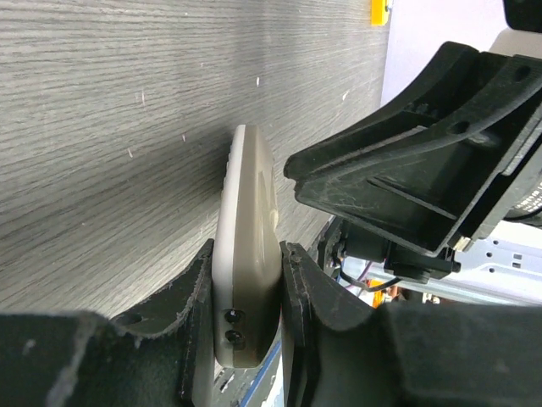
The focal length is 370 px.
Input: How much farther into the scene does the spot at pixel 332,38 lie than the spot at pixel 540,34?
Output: 167 millimetres
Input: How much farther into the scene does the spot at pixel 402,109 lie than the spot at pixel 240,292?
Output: 104 millimetres
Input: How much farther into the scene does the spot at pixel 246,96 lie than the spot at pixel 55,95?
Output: 109 millimetres
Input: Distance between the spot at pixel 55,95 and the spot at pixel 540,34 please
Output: 223 millimetres
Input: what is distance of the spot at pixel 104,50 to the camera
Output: 125 millimetres
